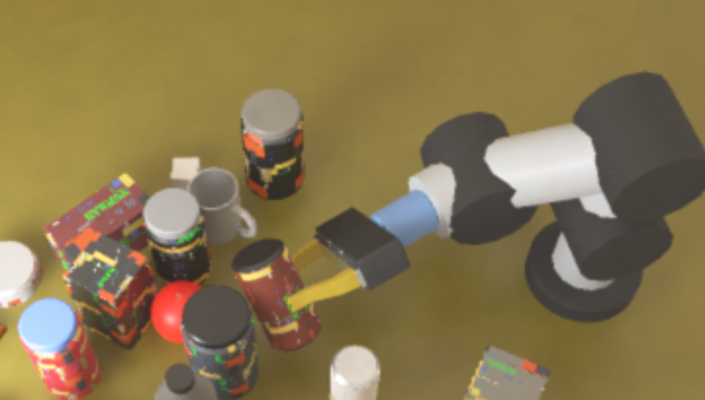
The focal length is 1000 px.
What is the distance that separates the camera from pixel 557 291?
1.26 meters

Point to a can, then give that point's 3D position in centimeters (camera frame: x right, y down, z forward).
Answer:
(353,387), at (0.1, 20.3, 107.6)

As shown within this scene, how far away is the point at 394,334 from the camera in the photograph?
4.139 ft

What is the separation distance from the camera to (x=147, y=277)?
118.8cm

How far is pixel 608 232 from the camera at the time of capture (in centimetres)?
113.8

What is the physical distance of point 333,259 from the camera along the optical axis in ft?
3.90

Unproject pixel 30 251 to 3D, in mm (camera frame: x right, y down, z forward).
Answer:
(-418, 67, 1274)

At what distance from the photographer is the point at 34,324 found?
1.09 metres

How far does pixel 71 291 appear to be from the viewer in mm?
1174

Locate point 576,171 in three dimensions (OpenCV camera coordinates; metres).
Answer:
(0.239, -0.028, 1.110)

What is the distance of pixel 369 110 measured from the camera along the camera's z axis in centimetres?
147.0

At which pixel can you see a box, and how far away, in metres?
(100, 216), 1.258 metres
